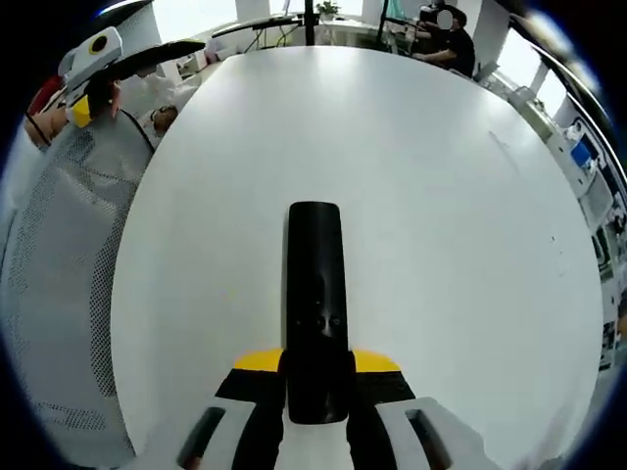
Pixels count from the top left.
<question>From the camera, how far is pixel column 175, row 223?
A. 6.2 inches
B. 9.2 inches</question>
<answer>A.</answer>
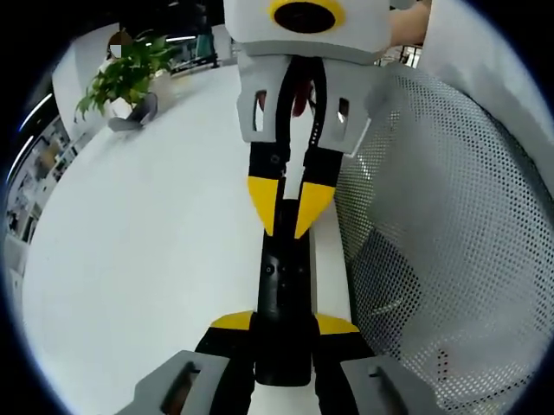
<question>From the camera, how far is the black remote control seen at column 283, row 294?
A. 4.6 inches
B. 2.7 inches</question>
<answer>A.</answer>
